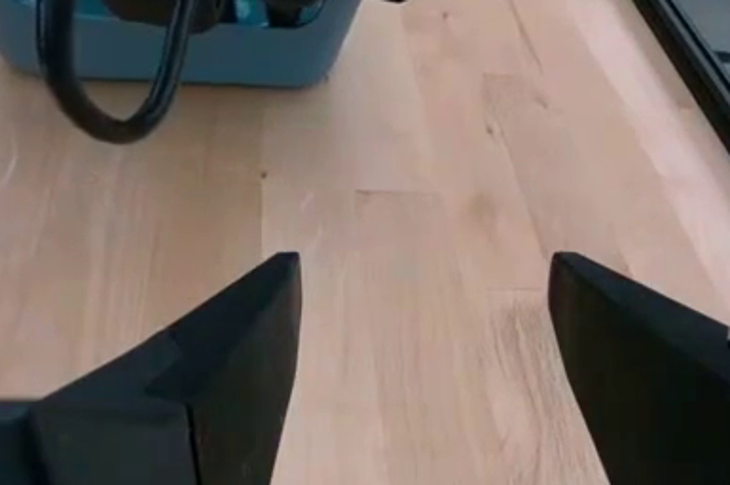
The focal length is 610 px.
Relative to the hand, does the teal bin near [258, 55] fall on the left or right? left
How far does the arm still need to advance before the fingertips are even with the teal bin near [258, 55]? 0.222 m
